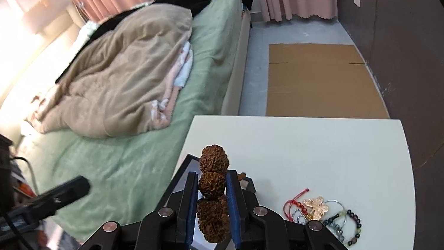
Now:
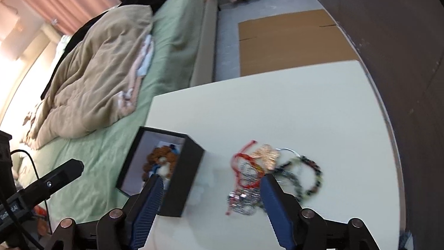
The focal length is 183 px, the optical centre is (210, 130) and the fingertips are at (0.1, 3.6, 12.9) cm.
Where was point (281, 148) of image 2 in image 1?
[330, 199]
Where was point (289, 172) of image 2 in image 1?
[336, 224]
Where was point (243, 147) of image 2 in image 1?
[297, 195]
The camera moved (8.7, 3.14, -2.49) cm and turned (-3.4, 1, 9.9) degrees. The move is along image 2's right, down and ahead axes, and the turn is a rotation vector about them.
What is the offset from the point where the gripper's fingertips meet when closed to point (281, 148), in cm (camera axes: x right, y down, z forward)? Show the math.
Same point in image 1: (330, 199)
Lens distortion: too large to triangulate
Depth by eye ≈ 24.1 cm
Right of the camera ≈ 9.8 cm
Down from the camera ≈ 2.5 cm
From the fingertips = (right, down, depth) - fingertips = (9.8, 2.5, 24.1) - (0.1, 3.6, 12.9) = (9.7, -1.1, 11.2) cm
Between the fingers? no
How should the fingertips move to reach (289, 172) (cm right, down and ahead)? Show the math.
Same point in image 1: (336, 224)
Lens distortion: too large to triangulate
Depth by eye ≈ 21.8 cm
Right of the camera ≈ 10.2 cm
Down from the camera ≈ 5.5 cm
From the fingertips = (right, down, depth) - fingertips = (10.2, 5.5, 21.8) - (0.1, 3.6, 12.9) = (10.1, 1.9, 8.9) cm
Between the fingers? no
